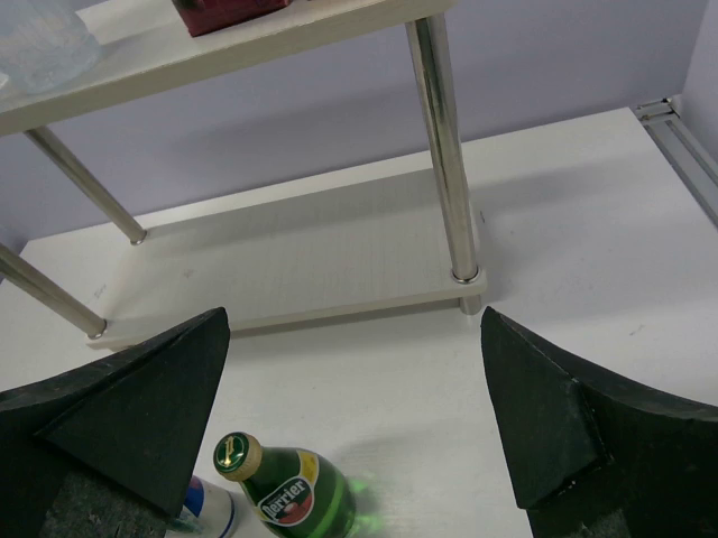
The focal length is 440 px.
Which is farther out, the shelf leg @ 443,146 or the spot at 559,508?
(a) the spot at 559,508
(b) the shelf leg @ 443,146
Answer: (b)
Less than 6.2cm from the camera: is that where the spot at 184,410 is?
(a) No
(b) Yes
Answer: (a)
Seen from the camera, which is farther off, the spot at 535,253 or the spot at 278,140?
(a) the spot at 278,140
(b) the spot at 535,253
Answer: (a)
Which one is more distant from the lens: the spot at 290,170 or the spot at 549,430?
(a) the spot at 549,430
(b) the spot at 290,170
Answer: (b)
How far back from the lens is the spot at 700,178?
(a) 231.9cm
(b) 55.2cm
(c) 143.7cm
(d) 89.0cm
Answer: (b)
